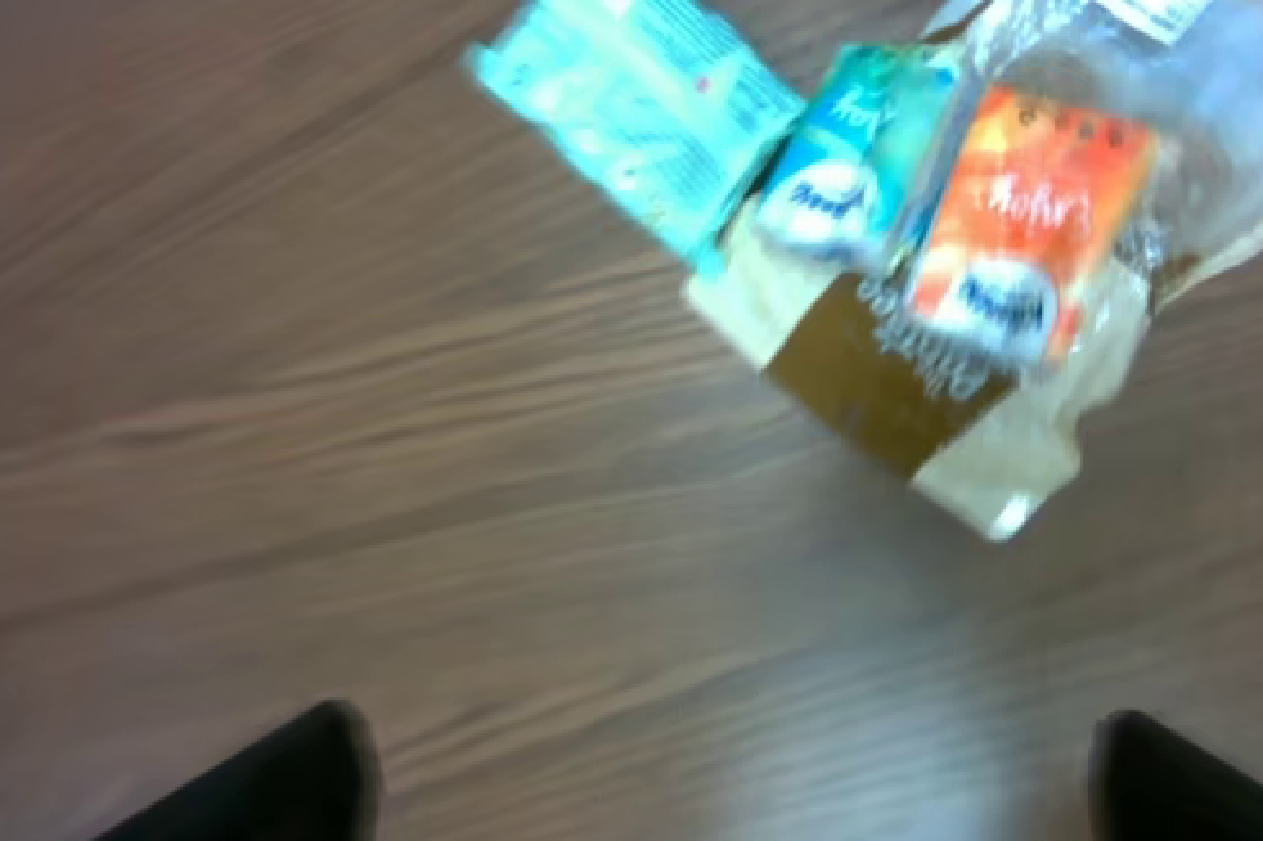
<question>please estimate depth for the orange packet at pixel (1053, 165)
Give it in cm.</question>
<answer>approx. 23.8 cm</answer>
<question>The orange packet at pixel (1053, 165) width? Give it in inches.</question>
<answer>approx. 1.9 in</answer>
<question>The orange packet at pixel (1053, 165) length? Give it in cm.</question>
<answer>approx. 7.2 cm</answer>
